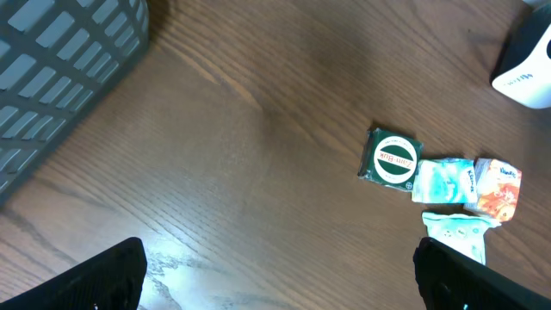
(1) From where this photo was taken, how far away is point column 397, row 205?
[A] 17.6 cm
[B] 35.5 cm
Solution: B
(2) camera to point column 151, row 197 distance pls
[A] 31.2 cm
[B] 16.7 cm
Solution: A
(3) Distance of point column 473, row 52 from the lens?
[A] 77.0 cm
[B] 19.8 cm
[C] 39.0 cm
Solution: C
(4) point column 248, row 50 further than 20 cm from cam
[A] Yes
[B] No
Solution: A
